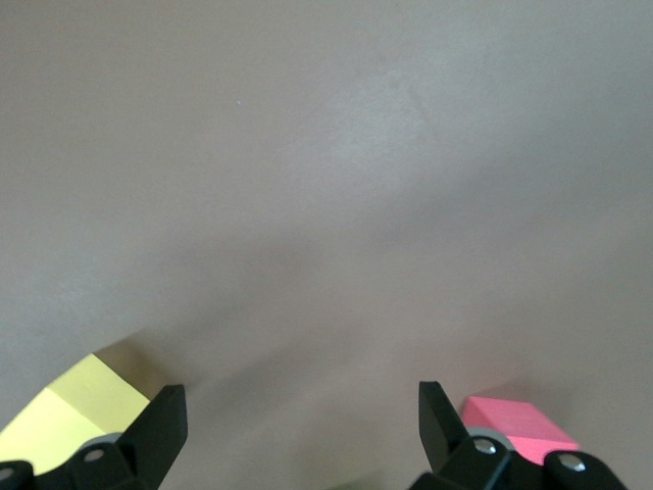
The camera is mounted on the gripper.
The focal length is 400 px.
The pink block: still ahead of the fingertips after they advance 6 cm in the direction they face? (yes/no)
yes

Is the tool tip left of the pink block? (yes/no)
yes

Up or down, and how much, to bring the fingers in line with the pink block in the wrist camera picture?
down: 9.9 cm

